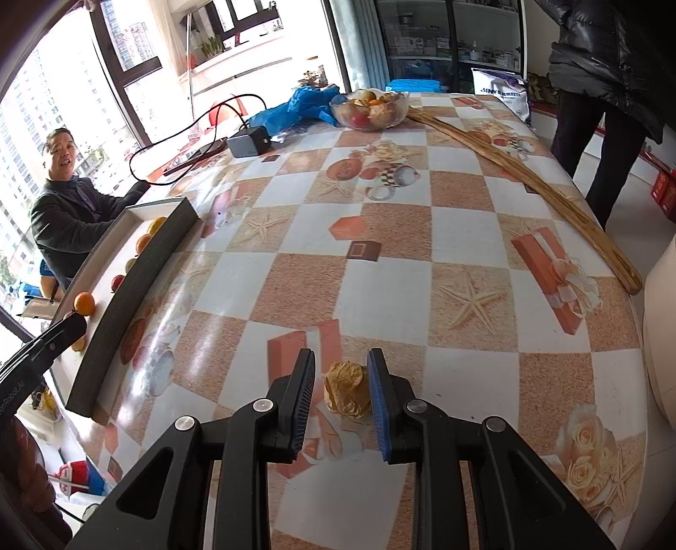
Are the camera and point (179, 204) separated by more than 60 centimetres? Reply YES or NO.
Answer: NO
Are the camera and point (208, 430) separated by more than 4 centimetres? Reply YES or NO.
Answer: YES
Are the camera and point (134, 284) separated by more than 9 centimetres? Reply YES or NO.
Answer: YES
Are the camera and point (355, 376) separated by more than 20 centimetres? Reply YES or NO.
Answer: NO
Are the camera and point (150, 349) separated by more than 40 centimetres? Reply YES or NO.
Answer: NO
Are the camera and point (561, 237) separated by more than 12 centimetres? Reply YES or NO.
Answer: YES
